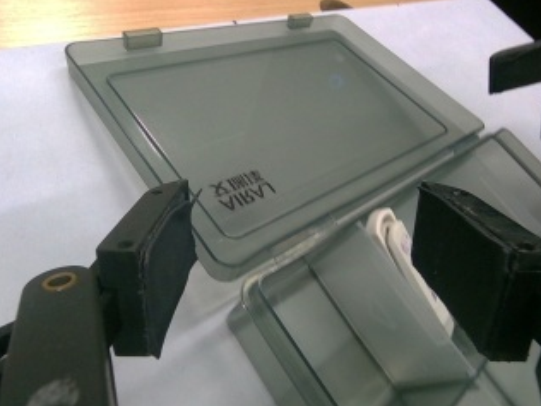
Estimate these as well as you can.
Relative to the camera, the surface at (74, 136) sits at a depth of 0.163 m.
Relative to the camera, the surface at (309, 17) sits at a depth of 0.275 m.
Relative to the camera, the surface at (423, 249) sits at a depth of 0.086 m.
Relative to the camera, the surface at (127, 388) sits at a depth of 0.122 m.
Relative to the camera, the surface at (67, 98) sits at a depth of 0.171 m.
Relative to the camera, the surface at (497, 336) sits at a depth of 0.065 m.
